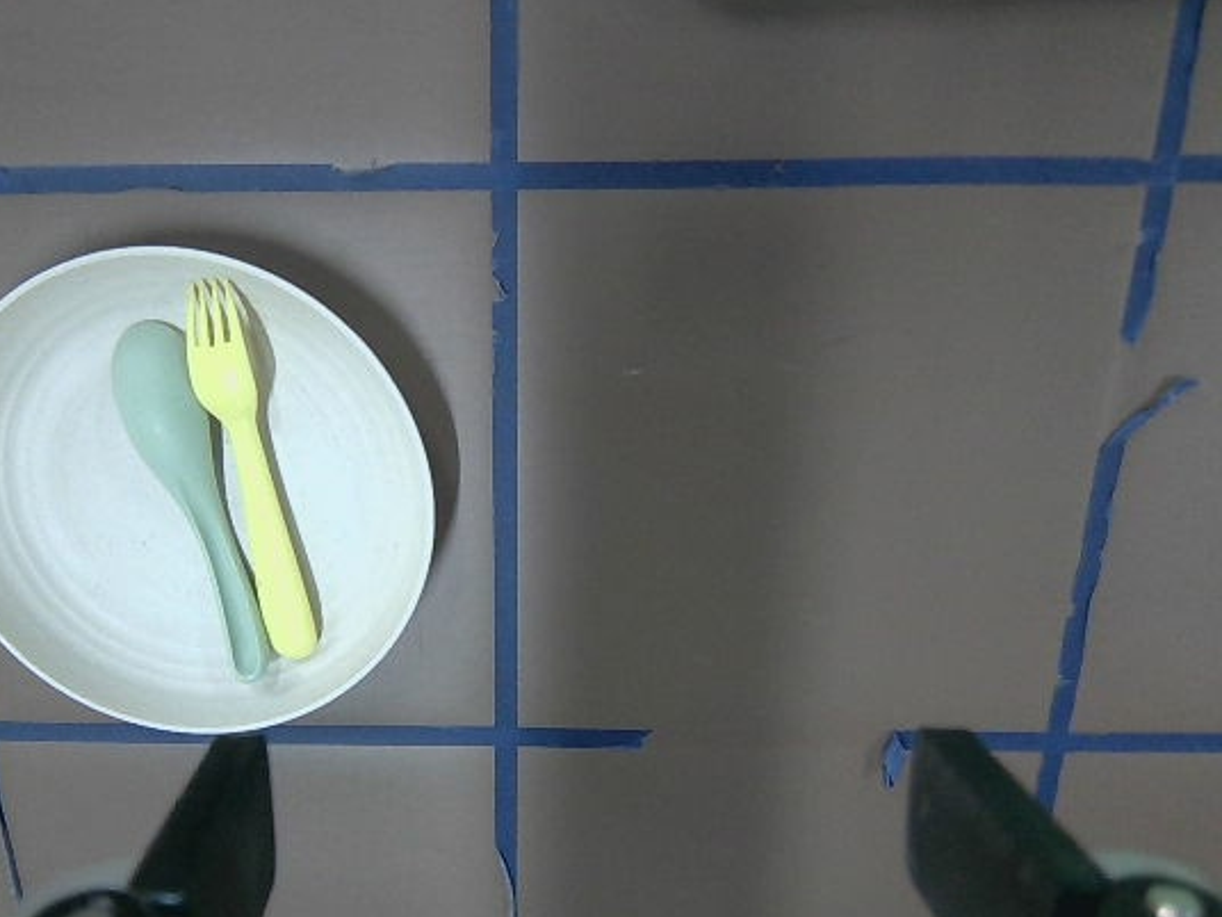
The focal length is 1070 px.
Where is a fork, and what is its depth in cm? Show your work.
Position in the image: (222, 363)
Edges: (203, 281), (288, 655)
Size in pixels = √((288 - 203)² + (655 - 281)²) = 384 px
True size ≈ 15.4 cm
Distance = focal length × true size / size in pixels = 1070 × 15.4 / 384 = 42.9 cm
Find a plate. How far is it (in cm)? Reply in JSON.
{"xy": [74, 553], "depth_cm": 44.4}
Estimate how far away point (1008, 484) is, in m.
0.43
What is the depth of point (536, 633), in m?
0.46
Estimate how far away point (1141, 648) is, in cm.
44.7
